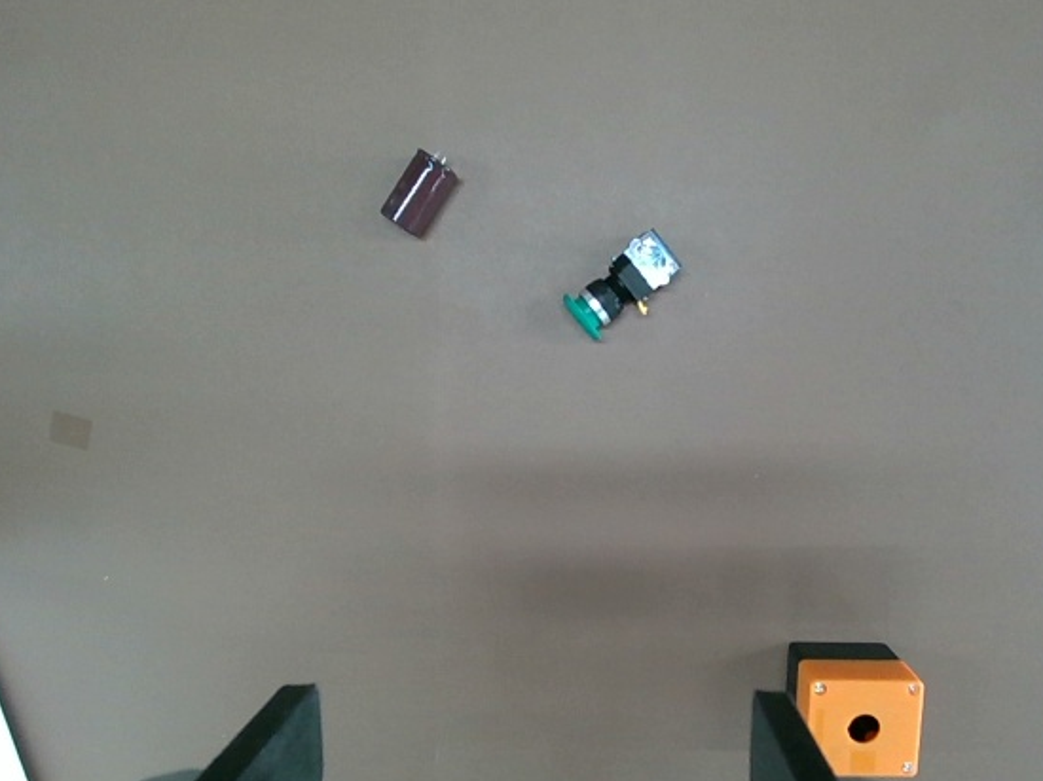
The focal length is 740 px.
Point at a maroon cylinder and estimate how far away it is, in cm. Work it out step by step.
Location: (427, 181)
Opposite edges: (399, 227), (443, 158)
Apparent size = √((443 - 399)² + (227 - 158)²) = 82 px
True size ≈ 5.4 cm
Depth = focal length · true size / apparent size = 740 · 5.4 / 82 = 48.7 cm
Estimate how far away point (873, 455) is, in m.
0.533
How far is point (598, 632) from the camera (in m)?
0.558
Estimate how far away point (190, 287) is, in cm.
52.4
